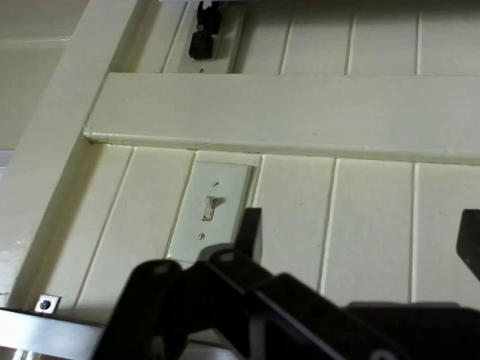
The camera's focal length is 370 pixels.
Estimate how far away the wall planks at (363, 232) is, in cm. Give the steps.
Real size ≈ 8.1 cm
Edge pixels: (327, 230), (411, 235)
Size in pixels = √((411 − 327)² + (235 − 230)²) = 84 px
Depth = focal length × real size ÷ size in pixels = 370 × 8.1 ÷ 84 = 35.7 cm
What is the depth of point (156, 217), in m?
0.40
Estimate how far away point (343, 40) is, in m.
0.47
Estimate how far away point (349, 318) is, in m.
0.08
